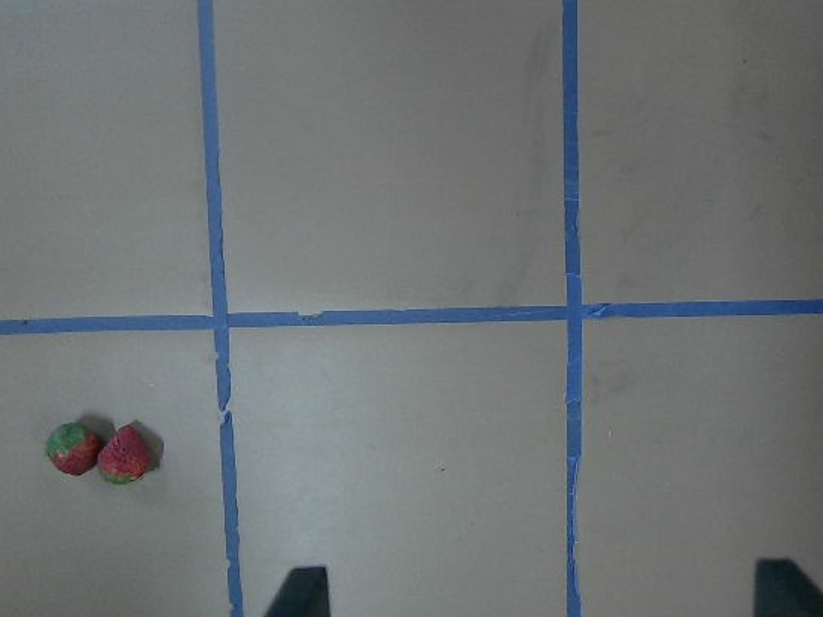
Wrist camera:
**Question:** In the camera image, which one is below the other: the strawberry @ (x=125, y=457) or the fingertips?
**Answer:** The fingertips appear below the strawberry @ (x=125, y=457) in the camera image.

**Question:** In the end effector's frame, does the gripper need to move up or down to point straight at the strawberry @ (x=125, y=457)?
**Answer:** Move down.

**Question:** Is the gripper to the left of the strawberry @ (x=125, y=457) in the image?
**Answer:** no

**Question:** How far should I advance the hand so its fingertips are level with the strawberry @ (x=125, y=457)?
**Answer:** Still 11.9 inches.

